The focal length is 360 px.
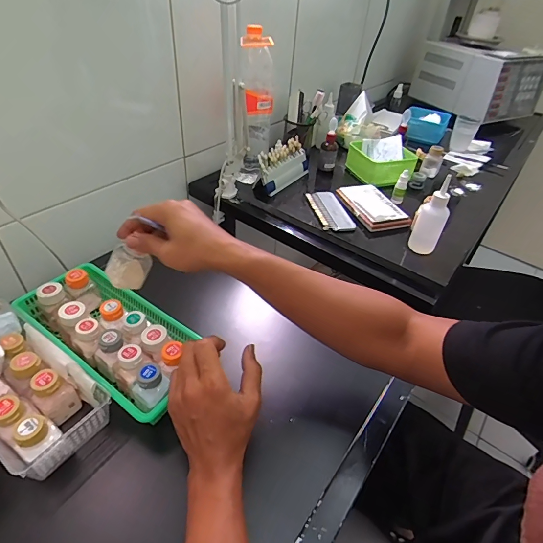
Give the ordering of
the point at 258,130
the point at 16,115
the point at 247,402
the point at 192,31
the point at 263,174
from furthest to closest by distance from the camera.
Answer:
the point at 16,115
the point at 258,130
the point at 263,174
the point at 192,31
the point at 247,402

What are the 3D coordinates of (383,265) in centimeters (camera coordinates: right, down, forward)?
(21.0, -1.1, 67.1)

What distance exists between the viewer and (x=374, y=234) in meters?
0.73

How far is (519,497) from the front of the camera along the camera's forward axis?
0.53 meters

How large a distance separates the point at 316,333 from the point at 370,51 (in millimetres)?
1372

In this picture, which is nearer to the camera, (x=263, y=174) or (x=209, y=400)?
(x=209, y=400)

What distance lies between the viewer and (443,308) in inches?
42.85

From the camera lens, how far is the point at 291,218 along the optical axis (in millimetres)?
761

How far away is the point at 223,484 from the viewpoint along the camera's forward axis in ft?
1.18

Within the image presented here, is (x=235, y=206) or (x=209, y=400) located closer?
(x=209, y=400)

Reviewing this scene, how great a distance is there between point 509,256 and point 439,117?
1.49m

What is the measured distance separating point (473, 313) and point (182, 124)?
0.97m

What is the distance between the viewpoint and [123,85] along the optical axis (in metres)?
0.99

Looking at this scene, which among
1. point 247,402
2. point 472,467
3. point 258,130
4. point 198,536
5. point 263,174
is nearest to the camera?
point 198,536

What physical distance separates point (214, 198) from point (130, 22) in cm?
45.8

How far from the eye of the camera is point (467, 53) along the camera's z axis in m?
1.32

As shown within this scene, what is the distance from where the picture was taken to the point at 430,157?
36.85 inches

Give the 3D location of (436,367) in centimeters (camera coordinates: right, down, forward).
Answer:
(18.6, 10.8, 40.4)

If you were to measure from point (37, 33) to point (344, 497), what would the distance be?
4.011 ft

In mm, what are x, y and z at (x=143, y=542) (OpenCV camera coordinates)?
(-244, 515, 681)

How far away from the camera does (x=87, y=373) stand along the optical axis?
1.461ft

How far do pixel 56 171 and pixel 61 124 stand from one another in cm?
15.9

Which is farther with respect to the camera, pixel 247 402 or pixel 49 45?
pixel 49 45
